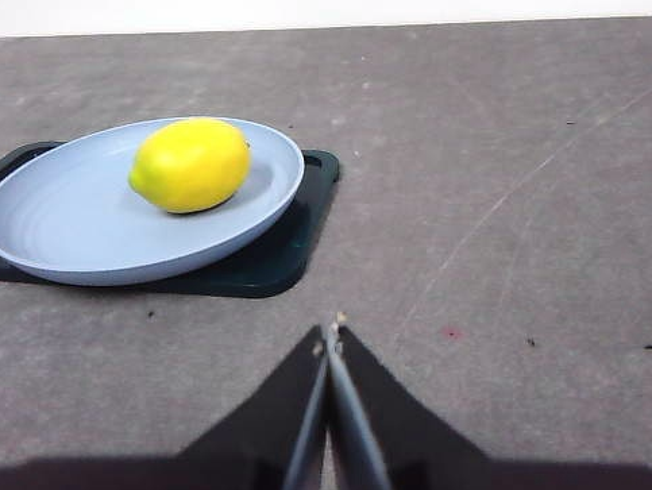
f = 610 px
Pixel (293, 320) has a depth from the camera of 32 cm.
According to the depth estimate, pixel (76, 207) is 41 cm from the camera.
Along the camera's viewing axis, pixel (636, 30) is 64 cm out.
